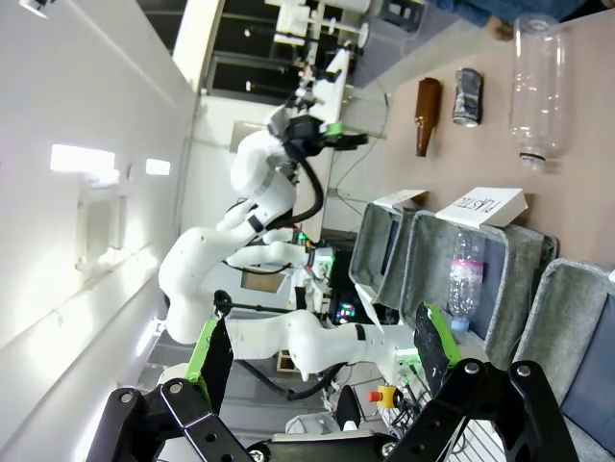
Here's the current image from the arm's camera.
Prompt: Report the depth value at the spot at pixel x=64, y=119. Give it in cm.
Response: 197 cm

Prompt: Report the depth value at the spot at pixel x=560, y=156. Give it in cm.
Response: 40 cm

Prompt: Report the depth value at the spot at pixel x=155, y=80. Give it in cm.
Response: 360 cm

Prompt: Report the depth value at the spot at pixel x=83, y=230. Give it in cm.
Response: 249 cm

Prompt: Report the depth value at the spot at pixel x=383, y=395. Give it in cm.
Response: 103 cm

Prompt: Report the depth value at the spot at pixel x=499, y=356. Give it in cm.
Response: 40 cm

